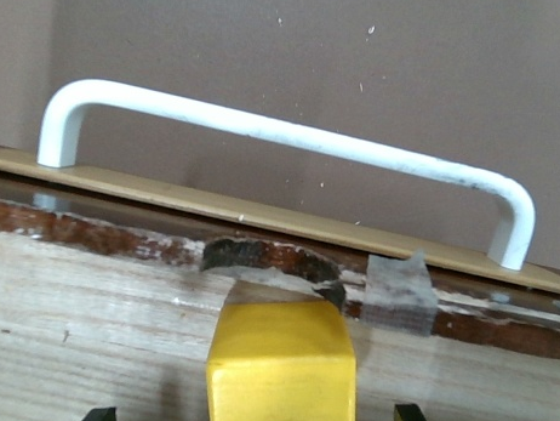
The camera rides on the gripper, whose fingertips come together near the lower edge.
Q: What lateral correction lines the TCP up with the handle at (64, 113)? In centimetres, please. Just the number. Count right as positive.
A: -5.8
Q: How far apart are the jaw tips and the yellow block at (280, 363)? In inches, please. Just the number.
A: 1.3
